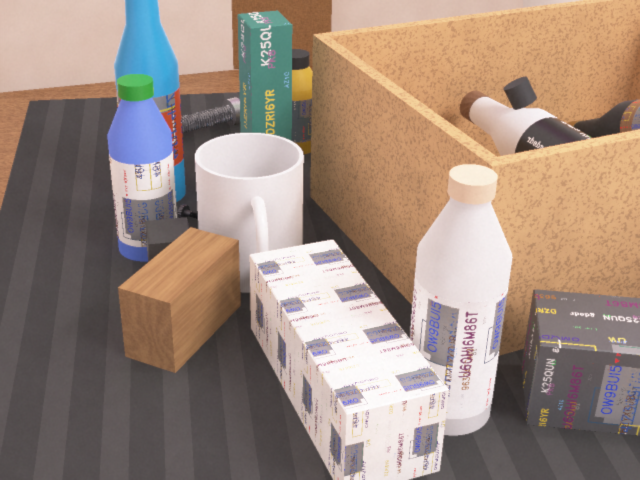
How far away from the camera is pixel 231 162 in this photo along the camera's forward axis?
2.772ft

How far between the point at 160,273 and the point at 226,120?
16.47 inches

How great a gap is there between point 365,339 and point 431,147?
0.549 ft

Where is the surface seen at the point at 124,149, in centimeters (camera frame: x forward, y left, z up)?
(80.1, 16.5, 7.6)

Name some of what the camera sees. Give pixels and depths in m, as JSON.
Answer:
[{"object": "bolt", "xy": [213, 116], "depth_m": 1.093}, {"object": "bottle", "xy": [140, 165], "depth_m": 0.807}]

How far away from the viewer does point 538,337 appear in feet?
2.142

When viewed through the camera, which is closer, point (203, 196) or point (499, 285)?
point (499, 285)

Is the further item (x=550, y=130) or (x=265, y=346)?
(x=550, y=130)

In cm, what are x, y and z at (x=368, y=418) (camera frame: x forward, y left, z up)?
(58.6, -3.0, -11.0)

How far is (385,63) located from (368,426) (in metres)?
0.437

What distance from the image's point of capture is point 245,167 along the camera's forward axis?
0.852m

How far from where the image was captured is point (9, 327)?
0.765 m

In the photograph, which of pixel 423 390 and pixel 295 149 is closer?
pixel 423 390

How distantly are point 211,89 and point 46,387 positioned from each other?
119.60 inches

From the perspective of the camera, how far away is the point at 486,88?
98.4cm

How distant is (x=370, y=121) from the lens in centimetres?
80.8

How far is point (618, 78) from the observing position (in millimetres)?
1055

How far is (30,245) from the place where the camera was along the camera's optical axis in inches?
34.46
